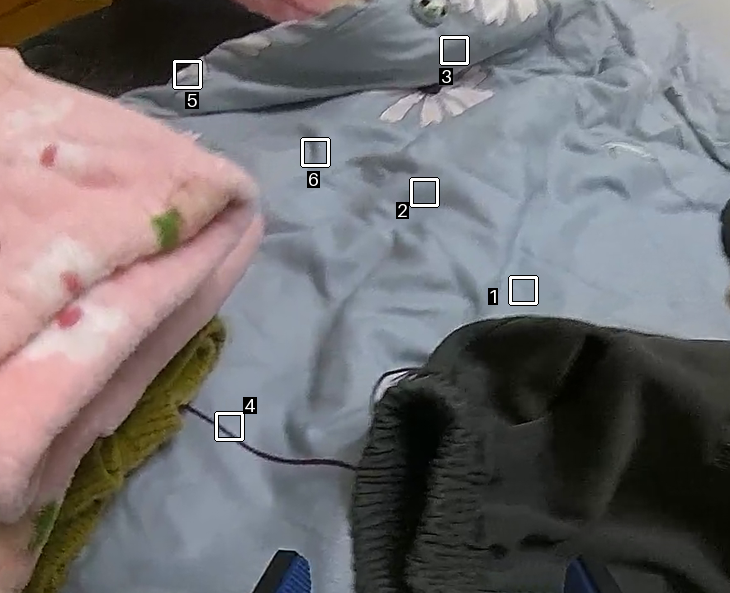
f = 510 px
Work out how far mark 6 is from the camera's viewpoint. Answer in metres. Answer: 0.382
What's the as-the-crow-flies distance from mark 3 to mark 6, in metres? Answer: 0.164
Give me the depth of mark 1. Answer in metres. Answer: 0.319
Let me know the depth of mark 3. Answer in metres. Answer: 0.420
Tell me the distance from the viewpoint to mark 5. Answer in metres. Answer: 0.427
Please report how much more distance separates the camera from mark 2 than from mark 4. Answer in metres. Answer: 0.095
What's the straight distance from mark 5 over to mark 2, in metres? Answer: 0.267
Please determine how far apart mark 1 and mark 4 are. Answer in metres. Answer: 0.199
